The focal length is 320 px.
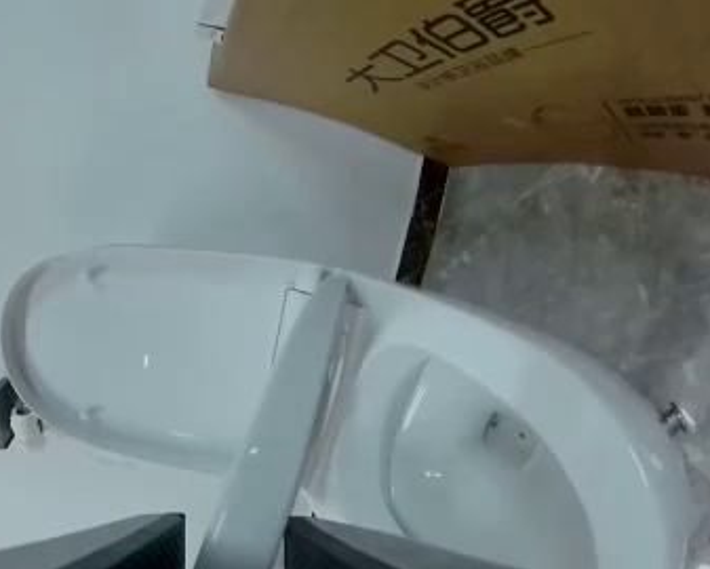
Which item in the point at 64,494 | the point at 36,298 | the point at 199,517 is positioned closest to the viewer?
the point at 36,298

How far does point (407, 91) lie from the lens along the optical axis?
53.8 cm

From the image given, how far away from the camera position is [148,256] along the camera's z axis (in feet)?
1.337

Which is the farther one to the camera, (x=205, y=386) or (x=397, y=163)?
(x=397, y=163)

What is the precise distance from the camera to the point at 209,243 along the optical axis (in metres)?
0.650

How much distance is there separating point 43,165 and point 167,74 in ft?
1.063

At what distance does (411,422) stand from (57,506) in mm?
1035

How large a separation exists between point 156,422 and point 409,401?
42.3 cm

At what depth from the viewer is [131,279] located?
0.416m

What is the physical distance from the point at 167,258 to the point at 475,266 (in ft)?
2.187

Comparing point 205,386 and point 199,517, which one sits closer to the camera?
point 205,386

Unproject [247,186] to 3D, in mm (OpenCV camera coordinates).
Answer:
(-220, -221, 677)

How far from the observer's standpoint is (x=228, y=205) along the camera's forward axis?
2.172 ft

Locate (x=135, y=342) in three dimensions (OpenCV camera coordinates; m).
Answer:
(-0.351, 0.083, 0.429)

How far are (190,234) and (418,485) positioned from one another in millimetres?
635

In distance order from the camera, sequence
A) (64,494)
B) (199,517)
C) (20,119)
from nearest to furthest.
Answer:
(20,119), (64,494), (199,517)

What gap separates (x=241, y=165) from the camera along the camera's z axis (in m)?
0.665

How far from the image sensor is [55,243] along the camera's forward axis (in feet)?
1.600

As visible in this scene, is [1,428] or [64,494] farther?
[64,494]

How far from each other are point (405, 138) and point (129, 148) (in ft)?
1.970

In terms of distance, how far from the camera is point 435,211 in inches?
35.75

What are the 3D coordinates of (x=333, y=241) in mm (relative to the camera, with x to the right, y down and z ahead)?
(-48, -103, 788)

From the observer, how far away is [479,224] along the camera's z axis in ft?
2.640
